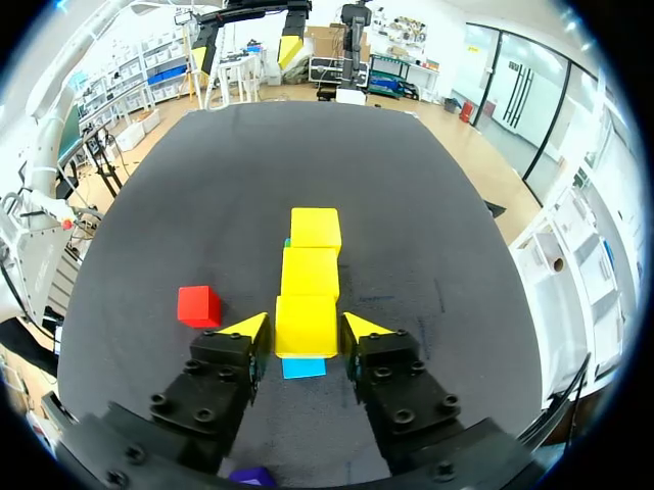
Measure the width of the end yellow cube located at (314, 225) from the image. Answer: ~0.030m
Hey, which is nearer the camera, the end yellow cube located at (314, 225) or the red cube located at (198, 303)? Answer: The end yellow cube
